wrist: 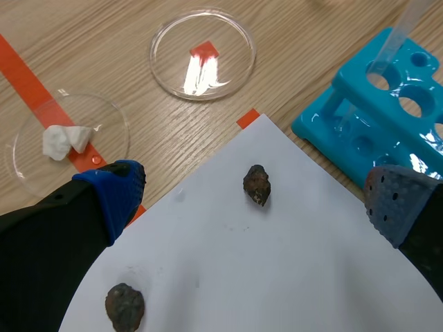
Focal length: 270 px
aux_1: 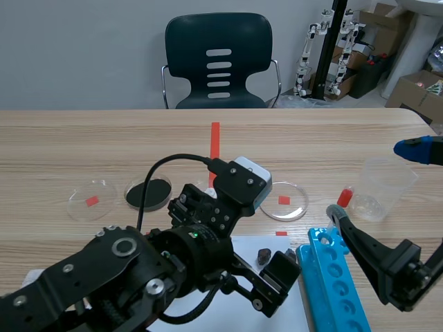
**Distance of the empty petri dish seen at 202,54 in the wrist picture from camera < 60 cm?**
yes

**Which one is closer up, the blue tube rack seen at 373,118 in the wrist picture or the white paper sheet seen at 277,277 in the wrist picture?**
blue tube rack

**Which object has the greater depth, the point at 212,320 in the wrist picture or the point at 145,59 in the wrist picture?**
point at 145,59 in the wrist picture

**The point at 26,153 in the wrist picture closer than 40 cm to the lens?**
yes

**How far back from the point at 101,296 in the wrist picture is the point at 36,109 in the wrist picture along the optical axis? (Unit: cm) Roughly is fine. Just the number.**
4

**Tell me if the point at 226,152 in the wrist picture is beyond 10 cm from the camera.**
yes

